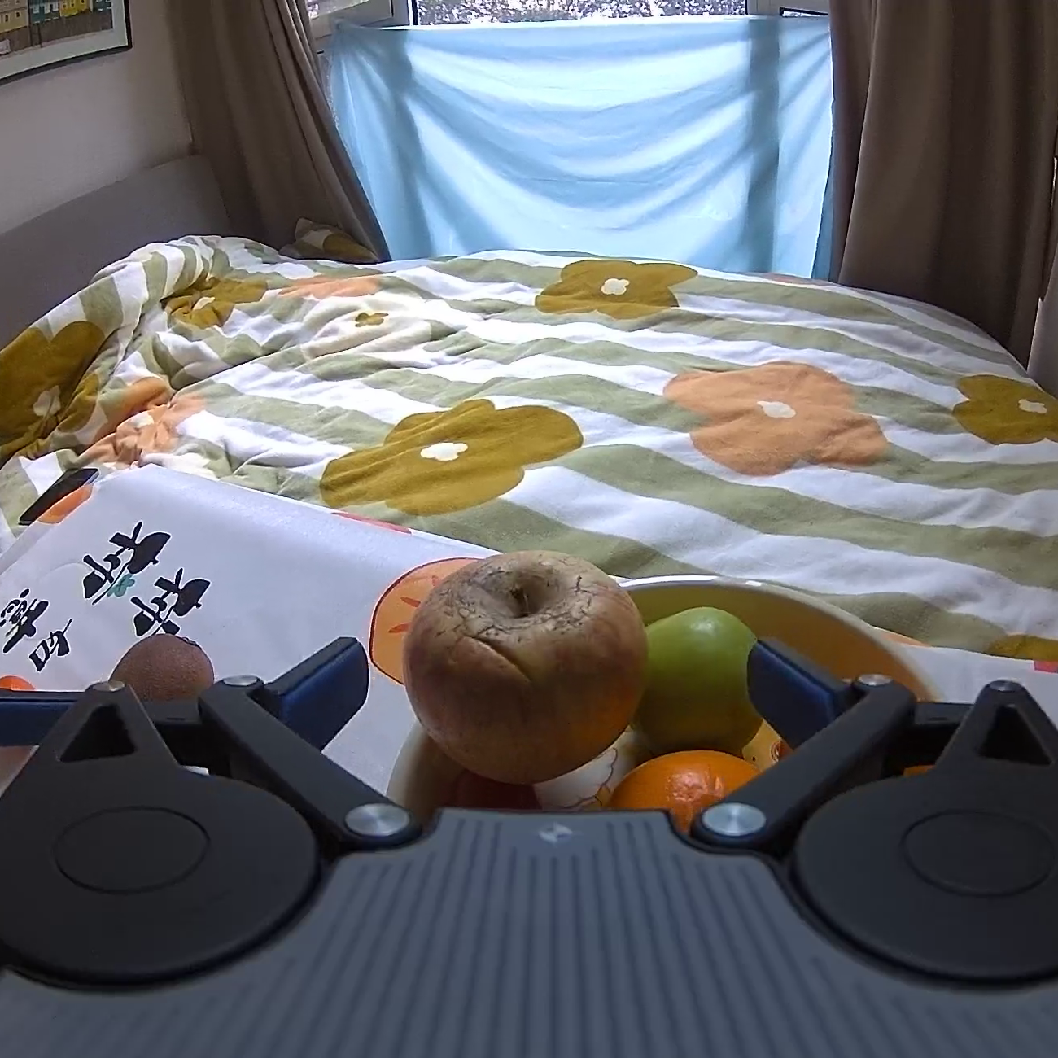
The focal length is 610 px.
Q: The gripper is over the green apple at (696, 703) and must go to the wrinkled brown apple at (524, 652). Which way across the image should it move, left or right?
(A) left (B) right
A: (A) left
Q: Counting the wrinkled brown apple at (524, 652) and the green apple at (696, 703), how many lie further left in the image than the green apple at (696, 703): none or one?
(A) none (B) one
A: (B) one
